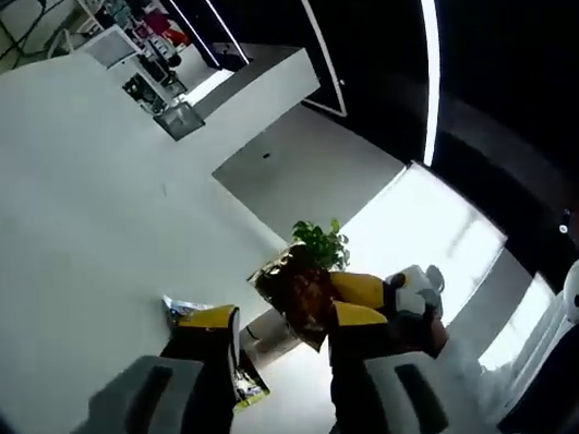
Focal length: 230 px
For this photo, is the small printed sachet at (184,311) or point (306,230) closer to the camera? The small printed sachet at (184,311).
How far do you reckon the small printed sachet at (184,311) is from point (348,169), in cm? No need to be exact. About 311 centimeters.
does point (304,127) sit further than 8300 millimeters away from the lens No.
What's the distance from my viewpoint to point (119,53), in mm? About 965 millimeters.
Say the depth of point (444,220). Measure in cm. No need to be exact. About 239 centimeters.
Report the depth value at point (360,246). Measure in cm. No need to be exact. About 265 centimeters.
